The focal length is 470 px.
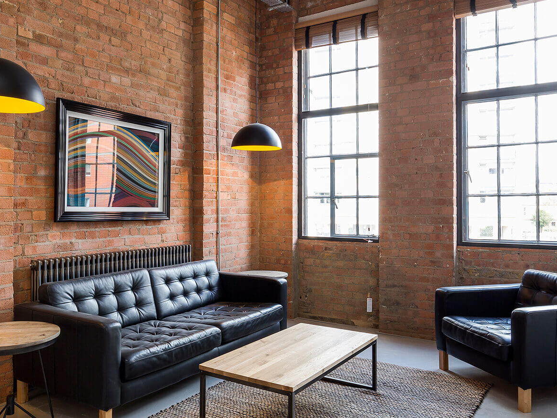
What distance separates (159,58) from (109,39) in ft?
2.03

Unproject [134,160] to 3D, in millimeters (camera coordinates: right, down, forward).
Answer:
(-1276, -426, 4110)

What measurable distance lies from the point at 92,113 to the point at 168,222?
52.2 inches

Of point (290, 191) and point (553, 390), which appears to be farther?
point (290, 191)

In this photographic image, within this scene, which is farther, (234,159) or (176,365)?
(234,159)

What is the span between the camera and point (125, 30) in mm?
4046

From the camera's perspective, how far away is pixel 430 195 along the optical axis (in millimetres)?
4854

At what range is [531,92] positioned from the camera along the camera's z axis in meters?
4.60

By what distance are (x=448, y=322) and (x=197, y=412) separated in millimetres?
2005

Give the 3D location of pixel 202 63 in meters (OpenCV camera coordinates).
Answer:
(-0.79, -1.50, 4.85)

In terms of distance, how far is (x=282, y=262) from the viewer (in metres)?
5.64

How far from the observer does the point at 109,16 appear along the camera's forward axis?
153 inches

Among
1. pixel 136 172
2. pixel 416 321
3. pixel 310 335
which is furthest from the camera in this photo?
pixel 416 321

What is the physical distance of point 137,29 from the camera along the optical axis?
4.18 m

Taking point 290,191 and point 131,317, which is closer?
point 131,317

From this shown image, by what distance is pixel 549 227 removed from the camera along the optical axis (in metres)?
4.55

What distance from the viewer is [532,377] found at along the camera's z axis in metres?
3.12

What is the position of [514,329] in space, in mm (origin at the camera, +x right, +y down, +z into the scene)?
(1504, 769, 3172)

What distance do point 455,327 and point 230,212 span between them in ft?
8.61

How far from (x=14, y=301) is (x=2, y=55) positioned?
1659mm

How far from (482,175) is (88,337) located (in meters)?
3.93

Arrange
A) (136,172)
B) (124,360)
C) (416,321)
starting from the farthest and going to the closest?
(416,321)
(136,172)
(124,360)

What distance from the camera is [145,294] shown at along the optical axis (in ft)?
12.2
